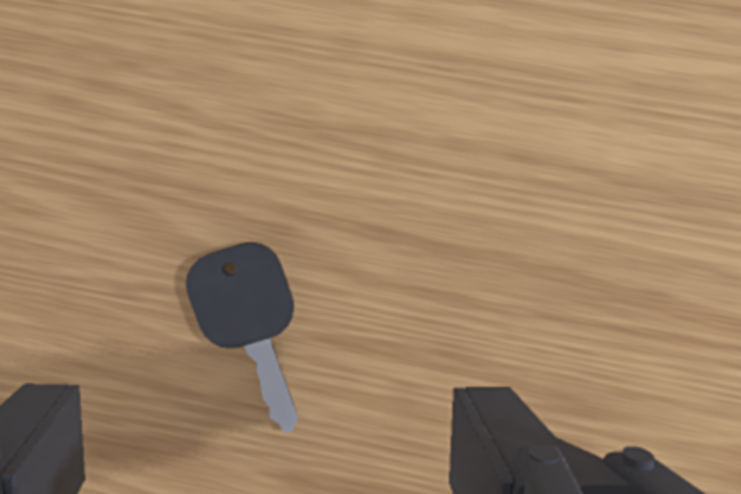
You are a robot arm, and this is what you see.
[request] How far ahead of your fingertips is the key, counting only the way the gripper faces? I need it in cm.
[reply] About 4.2 centimeters, forward only.
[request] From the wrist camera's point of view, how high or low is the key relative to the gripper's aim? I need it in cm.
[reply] About 1.1 centimeters up.
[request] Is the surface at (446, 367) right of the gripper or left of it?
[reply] Right, I think.
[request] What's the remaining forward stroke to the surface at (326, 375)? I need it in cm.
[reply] About 4.2 centimeters.
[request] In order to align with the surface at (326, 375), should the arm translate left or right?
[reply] That's right.
